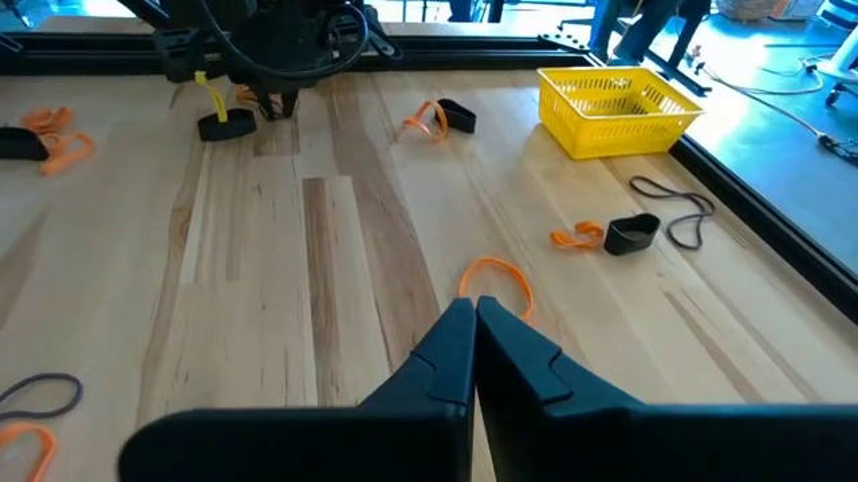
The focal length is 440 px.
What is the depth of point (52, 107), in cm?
43.4
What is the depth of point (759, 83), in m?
2.965
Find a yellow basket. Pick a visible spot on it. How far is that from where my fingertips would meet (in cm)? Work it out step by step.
Where the fingertips would meet: pixel (480, 316), depth ≈ 10.9 cm
Yellow basket: pixel (606, 119), depth ≈ 42.9 cm
Forward = object depth - fingertip depth = 42.9 - 10.9 = 32.0 cm
Right of the fingertips ≈ 15.6 cm
Down from the fingertips ≈ -14.0 cm
Total distance = sqrt(forward^2 + right^2 + down^2) = sqrt(32.0^2 + 15.6^2 + (-14.0)^2) = 38.3 cm
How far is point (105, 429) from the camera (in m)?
0.229
